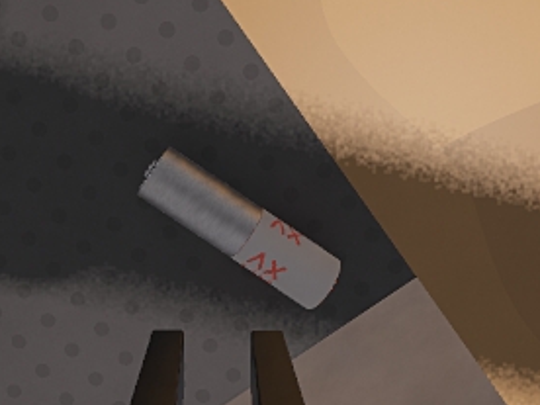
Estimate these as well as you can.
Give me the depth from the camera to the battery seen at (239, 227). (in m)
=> About 0.193 m.
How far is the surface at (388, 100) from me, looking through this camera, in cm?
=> About 20.3 cm.
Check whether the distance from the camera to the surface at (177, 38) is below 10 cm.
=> No.
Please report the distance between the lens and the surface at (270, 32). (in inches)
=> About 7.7 in.
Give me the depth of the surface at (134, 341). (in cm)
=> About 22.0 cm.
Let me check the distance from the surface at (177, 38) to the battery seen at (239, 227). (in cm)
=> About 6.2 cm.
